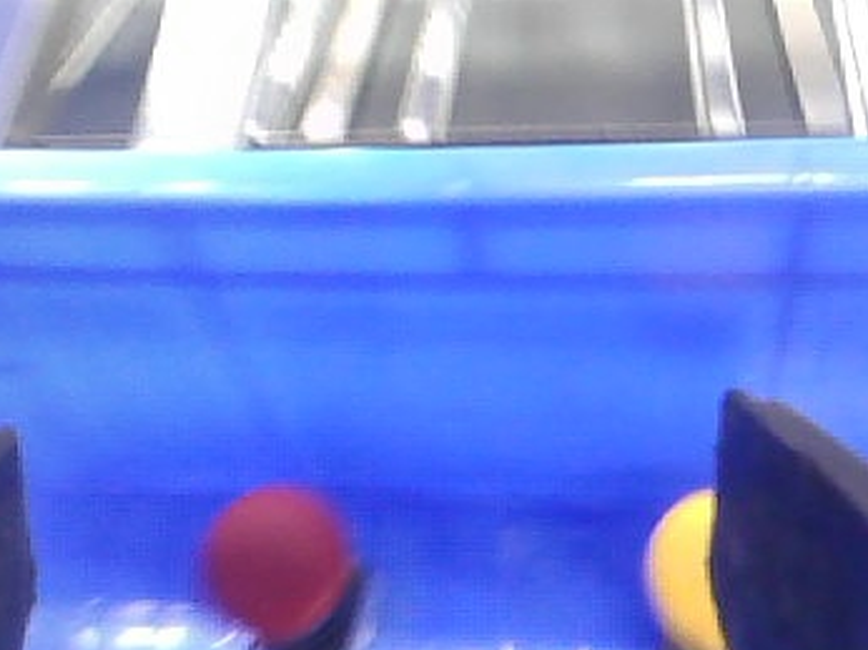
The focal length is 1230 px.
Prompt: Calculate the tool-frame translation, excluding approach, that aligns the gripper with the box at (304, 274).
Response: 0.5 inches left and 2.2 inches down

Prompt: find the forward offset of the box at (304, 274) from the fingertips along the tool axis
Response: 6.6 inches

